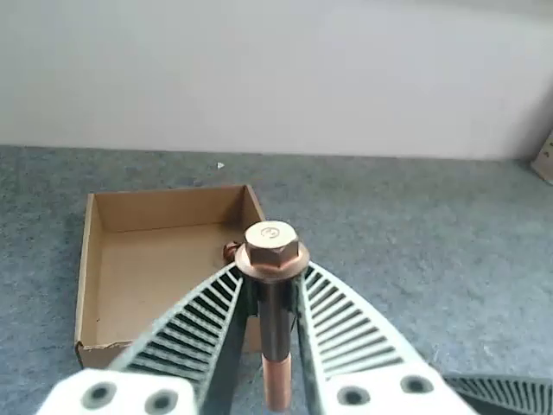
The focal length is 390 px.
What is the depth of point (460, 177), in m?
0.567
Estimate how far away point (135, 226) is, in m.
0.386
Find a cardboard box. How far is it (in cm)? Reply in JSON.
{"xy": [152, 244], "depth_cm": 38.1}
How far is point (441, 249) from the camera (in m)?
0.444
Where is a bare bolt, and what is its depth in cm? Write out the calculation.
Pixel: (271, 239)
Endpoints: (245, 245), (298, 245)
Apparent span = 298 − 245 = 53 px
Actual span ≈ 1.6 cm
Distance = focal length × actual span ÷ apparent span = 390 × 1.6 ÷ 53 = 11.8 cm
